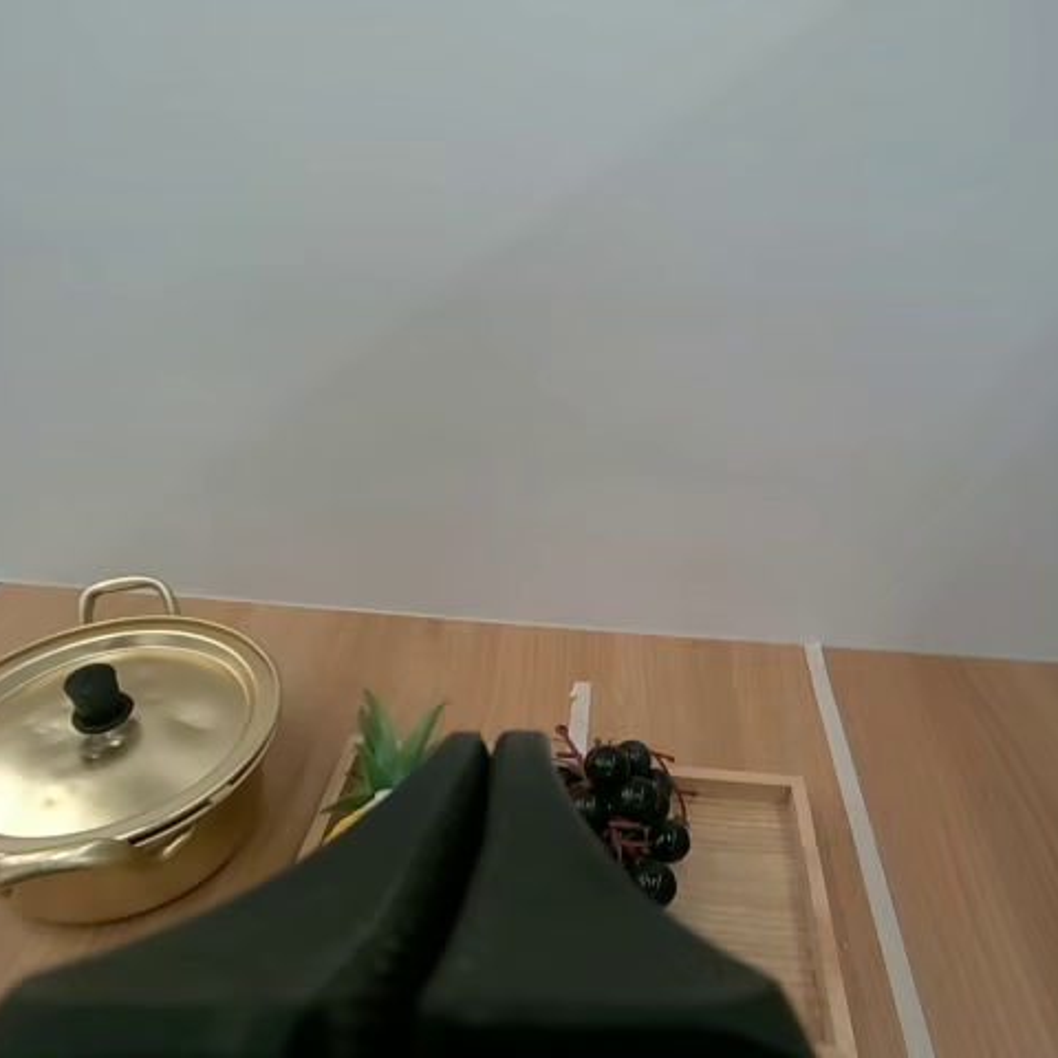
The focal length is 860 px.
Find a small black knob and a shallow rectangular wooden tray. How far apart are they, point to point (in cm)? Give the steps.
Small black knob: at (104, 706), depth ≈ 41.2 cm
Shallow rectangular wooden tray: at (750, 871), depth ≈ 44.2 cm
Gap across the image ≈ 33.2 cm
Depth gap = 44.2 − 41.2 = 3.0 cm
Distance = √(gap across the image² + depth gap²) = √(33.2² + 3.0²) = 33.3 cm
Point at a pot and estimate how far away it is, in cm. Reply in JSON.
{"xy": [84, 772], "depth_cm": 39.4}
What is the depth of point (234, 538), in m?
0.605
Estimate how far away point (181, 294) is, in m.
0.511
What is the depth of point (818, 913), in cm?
40.7
